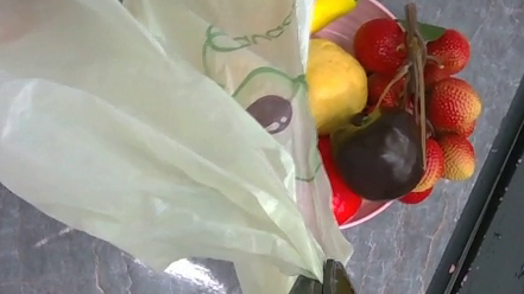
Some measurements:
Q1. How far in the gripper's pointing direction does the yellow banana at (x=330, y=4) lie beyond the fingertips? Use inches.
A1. 10.7 in.

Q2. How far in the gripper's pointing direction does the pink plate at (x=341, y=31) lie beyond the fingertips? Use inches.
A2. 11.0 in.

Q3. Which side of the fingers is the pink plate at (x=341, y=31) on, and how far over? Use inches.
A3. Right by 0.5 in.

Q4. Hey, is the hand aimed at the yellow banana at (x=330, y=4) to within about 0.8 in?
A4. No.

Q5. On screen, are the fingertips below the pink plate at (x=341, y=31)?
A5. Yes.

